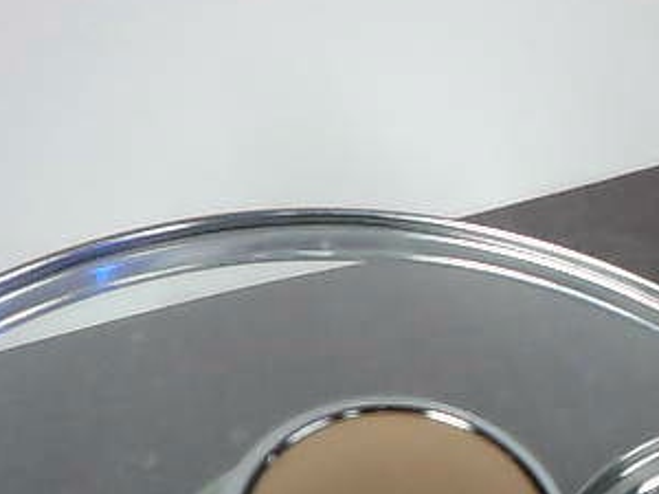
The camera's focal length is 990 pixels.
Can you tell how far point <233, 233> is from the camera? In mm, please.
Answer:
212 millimeters
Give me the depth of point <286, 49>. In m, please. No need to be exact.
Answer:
0.80 meters
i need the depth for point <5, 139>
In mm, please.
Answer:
803 millimeters
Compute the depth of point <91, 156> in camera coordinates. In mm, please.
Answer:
820 millimeters
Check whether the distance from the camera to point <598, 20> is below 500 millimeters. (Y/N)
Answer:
N
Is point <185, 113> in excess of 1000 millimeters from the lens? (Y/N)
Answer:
N
